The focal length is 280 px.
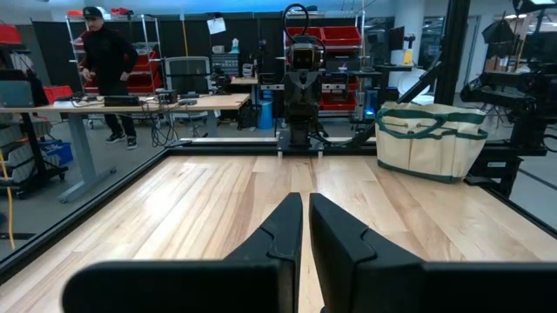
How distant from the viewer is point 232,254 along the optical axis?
64mm

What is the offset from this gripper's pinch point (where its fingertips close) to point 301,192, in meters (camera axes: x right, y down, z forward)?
(0.031, 0.047, 0.445)

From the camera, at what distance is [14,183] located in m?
2.343

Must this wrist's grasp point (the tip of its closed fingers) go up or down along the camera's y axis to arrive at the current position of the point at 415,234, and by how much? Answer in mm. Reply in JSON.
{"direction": "down", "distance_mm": 94}

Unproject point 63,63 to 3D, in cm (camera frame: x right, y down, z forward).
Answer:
(-359.8, -159.4, 462.2)

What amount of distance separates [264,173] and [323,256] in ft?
1.877

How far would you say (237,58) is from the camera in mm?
4843

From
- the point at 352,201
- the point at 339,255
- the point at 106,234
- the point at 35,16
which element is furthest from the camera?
the point at 35,16

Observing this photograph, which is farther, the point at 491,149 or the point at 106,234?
the point at 491,149

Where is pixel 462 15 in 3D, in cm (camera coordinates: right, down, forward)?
(41.4, -32.8, 63.5)

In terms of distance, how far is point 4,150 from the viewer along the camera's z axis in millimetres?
2267

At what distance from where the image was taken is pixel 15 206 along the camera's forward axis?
7.424 ft

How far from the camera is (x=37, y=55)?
4.558m

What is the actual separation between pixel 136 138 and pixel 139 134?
0.276 m

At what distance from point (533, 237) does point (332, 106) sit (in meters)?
4.425

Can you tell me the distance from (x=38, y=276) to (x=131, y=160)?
10.350 feet

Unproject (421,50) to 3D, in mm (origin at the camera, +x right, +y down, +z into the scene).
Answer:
(2267, -1743, 4501)

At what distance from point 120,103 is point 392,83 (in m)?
3.530

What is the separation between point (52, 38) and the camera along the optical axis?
453.5 centimetres

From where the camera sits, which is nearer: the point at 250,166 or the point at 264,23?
the point at 250,166

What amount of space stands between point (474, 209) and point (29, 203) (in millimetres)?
3048

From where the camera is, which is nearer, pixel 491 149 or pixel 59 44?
pixel 491 149

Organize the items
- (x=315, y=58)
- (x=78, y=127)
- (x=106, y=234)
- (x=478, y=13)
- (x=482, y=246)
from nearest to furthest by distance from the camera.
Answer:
(x=482, y=246) → (x=106, y=234) → (x=315, y=58) → (x=78, y=127) → (x=478, y=13)

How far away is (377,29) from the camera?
4.570 meters

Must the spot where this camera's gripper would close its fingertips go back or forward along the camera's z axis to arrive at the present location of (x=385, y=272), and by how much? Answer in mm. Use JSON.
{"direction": "back", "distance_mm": 64}

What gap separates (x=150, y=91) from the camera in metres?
4.711

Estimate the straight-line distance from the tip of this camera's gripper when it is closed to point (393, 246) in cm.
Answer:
4.8
